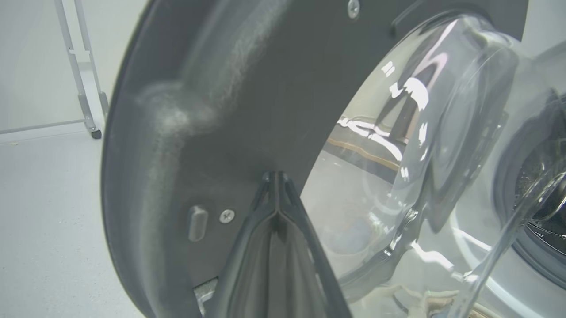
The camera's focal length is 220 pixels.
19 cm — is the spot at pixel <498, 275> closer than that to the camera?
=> No.
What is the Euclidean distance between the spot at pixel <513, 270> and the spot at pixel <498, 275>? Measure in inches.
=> 1.0 in.
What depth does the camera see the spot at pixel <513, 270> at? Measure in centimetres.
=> 33.8 cm.
